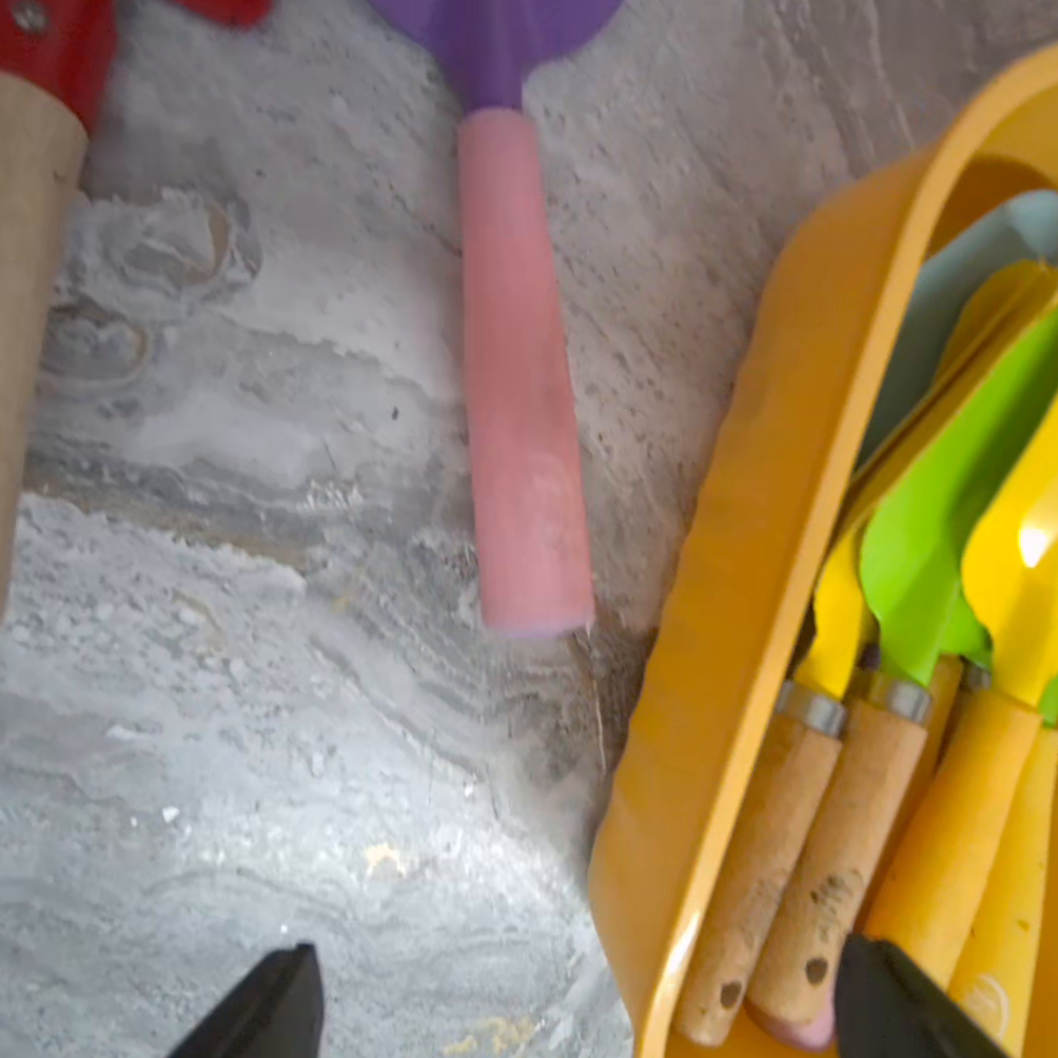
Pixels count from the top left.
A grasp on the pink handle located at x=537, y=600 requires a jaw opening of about 2cm.
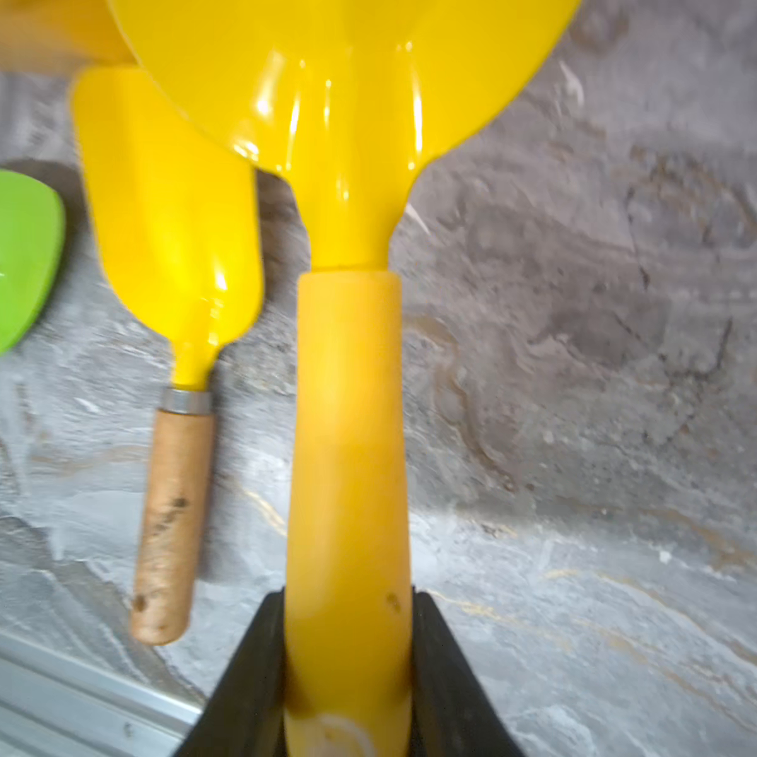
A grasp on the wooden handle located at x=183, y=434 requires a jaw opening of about 2cm.
